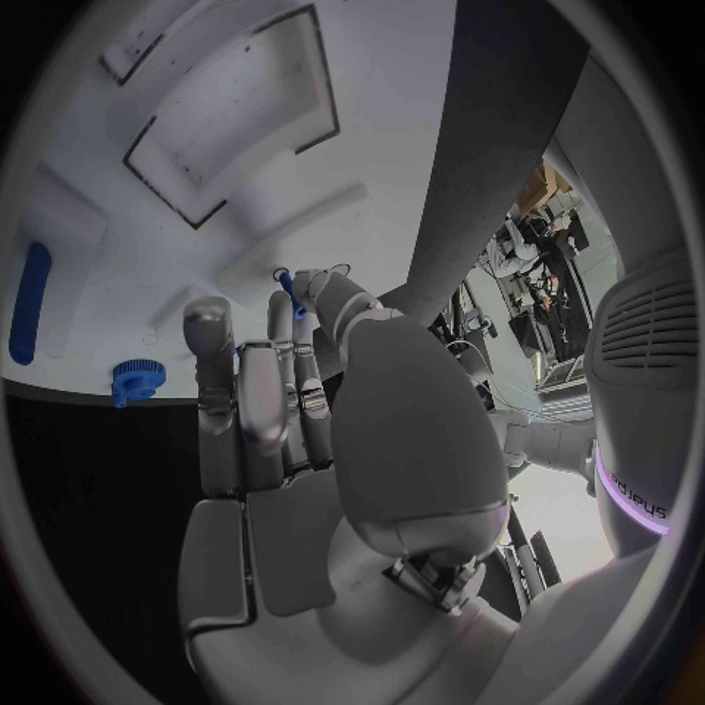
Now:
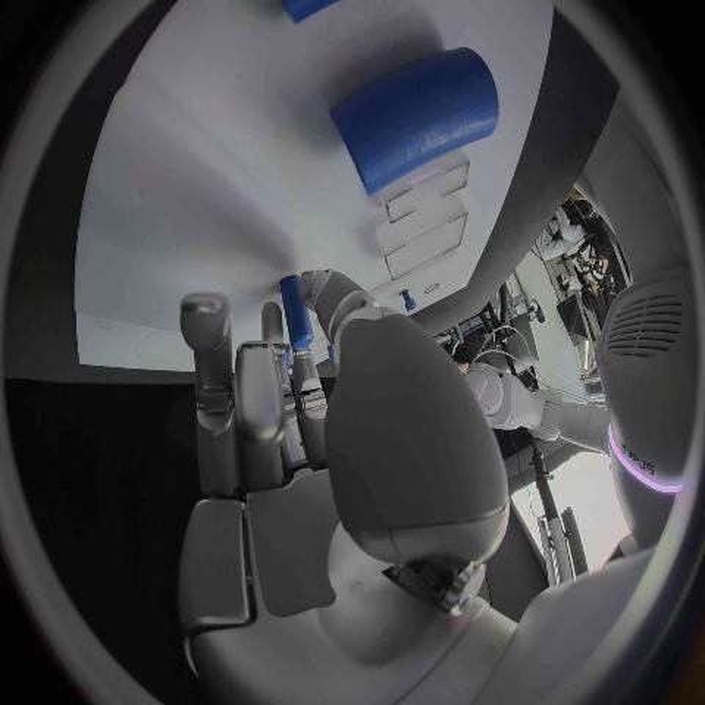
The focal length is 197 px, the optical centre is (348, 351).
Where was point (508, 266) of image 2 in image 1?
[463, 260]
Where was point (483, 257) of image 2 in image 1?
[427, 237]
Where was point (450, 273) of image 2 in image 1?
[369, 252]
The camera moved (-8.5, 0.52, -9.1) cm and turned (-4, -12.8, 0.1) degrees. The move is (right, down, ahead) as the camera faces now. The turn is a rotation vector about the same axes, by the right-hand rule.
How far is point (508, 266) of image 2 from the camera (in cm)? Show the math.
Same point in image 1: (463, 260)
Lens distortion: too large to triangulate
Depth by eye: about 31.5 cm
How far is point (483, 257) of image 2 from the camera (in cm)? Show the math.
Same point in image 1: (427, 237)
Lens distortion: too large to triangulate
Depth by eye: about 24.9 cm
